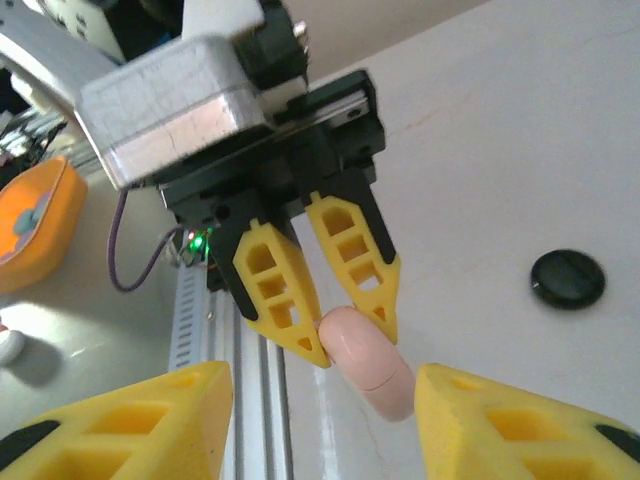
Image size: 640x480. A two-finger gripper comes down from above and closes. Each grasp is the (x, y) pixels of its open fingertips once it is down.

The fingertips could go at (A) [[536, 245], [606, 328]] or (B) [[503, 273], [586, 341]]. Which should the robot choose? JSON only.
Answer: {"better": "A", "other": "slips"}

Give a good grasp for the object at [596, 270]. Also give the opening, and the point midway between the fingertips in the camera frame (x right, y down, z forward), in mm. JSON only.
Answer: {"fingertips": [[516, 275], [622, 295]], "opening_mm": 71, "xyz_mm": [192, 35, 302]}

